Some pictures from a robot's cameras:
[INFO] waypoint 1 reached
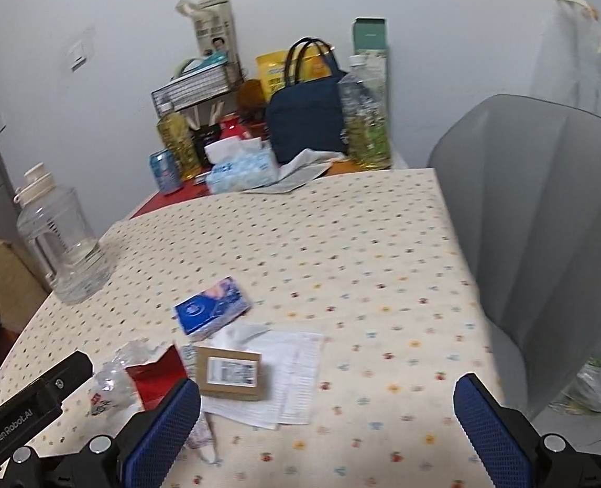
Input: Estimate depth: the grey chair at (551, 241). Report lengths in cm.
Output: 43.2
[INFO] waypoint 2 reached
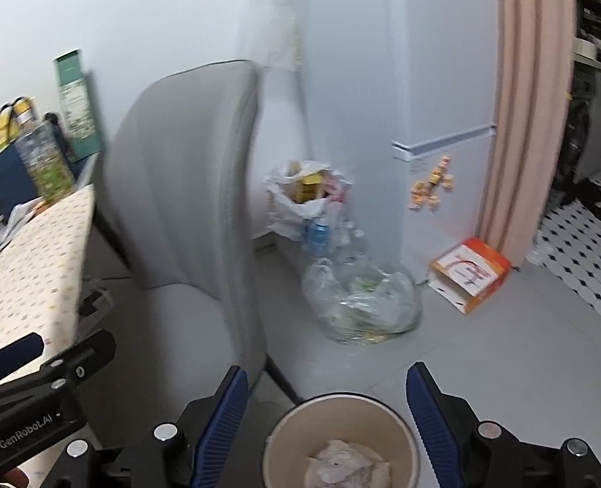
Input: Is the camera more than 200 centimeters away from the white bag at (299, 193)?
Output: no
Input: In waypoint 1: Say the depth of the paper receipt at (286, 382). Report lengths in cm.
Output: 23.5
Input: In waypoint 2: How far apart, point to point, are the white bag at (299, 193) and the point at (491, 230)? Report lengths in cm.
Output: 76.7
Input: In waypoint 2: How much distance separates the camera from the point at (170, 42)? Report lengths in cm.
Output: 84.6
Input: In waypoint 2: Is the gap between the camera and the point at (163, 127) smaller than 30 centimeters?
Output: no
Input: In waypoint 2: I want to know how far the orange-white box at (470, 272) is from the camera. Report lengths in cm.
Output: 104.2
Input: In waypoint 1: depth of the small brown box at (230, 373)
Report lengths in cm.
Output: 20.7
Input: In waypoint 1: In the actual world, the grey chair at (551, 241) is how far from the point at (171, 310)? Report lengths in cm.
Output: 59.6
